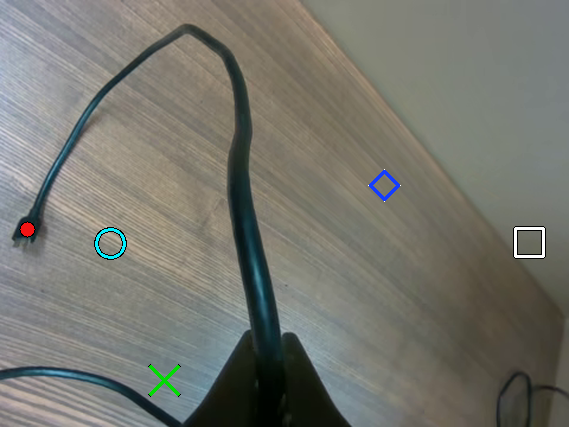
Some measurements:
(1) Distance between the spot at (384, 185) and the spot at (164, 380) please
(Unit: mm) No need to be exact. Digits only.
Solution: 396
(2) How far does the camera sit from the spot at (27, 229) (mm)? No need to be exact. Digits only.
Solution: 306
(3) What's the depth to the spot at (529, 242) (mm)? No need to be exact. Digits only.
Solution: 753
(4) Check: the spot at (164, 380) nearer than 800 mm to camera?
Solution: yep
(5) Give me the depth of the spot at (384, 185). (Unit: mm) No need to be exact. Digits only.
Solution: 579
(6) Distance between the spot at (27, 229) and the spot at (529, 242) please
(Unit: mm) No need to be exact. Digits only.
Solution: 819
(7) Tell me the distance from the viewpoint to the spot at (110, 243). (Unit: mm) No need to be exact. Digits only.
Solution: 347
